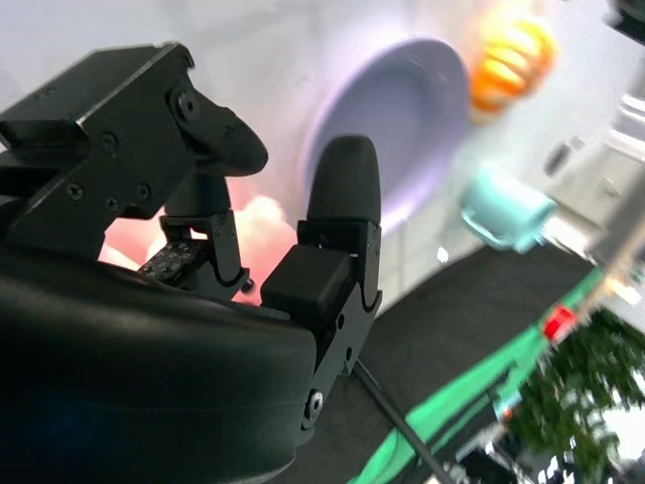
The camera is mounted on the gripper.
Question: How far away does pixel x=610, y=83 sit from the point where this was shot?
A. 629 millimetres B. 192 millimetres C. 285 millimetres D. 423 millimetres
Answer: A. 629 millimetres

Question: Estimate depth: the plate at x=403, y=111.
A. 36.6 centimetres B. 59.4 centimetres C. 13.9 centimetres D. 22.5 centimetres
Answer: A. 36.6 centimetres

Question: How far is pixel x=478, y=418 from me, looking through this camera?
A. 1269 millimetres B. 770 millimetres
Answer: A. 1269 millimetres

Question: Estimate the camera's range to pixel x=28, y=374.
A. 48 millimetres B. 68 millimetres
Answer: A. 48 millimetres

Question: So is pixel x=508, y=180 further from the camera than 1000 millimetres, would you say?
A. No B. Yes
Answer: A. No

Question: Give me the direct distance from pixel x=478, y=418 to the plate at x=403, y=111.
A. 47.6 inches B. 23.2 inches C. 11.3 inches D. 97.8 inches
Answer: A. 47.6 inches

